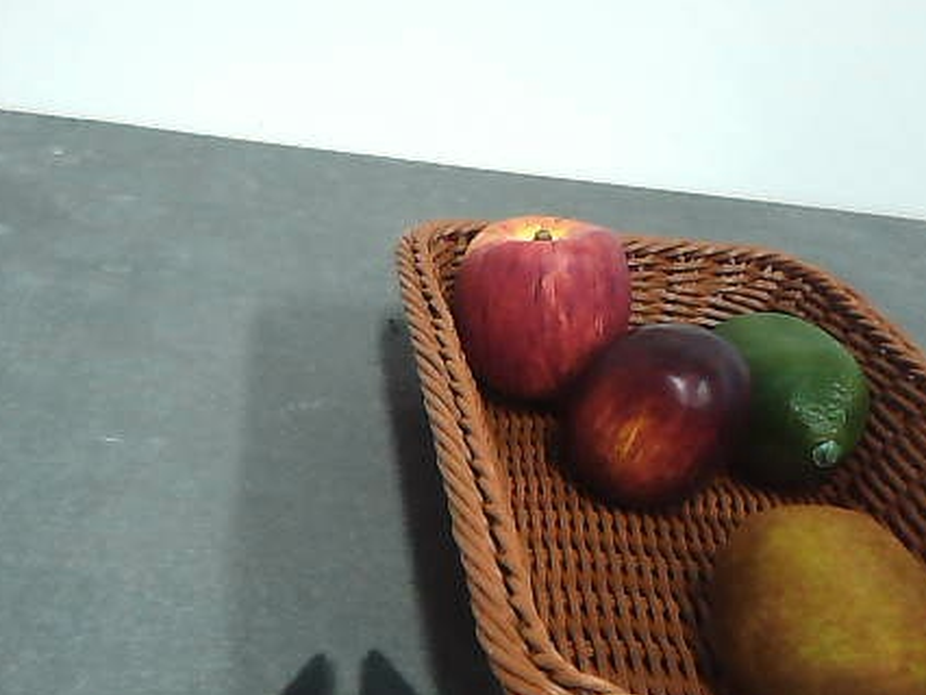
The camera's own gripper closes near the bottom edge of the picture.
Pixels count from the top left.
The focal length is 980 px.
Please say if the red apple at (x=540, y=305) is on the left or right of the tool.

right

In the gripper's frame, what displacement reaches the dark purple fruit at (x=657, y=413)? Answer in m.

0.100m right / 0.033m down / 0.203m forward

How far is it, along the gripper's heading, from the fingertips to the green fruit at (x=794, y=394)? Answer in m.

0.231m

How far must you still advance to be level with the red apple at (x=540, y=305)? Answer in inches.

10.2in

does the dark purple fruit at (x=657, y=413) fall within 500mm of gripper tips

yes

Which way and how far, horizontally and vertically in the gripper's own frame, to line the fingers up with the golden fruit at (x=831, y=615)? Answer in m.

0.125m right / 0.062m down

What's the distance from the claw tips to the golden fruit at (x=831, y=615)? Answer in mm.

186mm

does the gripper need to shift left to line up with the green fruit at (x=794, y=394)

no

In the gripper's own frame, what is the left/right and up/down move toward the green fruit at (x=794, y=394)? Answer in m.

0.157m right / 0.035m down

